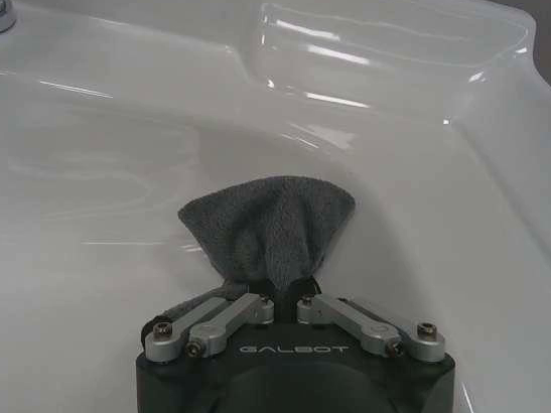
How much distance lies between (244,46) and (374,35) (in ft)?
0.33

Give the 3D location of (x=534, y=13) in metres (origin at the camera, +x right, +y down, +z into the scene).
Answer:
(0.223, -0.166, 0.340)

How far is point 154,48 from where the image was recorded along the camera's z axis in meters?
0.28

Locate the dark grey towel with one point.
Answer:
(271, 225)

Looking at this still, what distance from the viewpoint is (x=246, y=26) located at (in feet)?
0.96

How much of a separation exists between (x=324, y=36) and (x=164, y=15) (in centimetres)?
12.2

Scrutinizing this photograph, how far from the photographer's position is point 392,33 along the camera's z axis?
0.30 metres

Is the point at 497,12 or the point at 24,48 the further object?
the point at 497,12

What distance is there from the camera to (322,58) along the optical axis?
30.6 cm

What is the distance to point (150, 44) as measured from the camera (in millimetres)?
282

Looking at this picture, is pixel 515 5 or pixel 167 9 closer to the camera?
pixel 167 9

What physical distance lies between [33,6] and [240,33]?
146 mm

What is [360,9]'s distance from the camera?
29.4cm

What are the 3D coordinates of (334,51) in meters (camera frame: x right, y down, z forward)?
(0.046, -0.121, 0.307)

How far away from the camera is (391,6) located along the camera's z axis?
0.29 metres

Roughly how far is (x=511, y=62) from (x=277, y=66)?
0.589ft

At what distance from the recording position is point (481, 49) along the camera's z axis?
12.24 inches
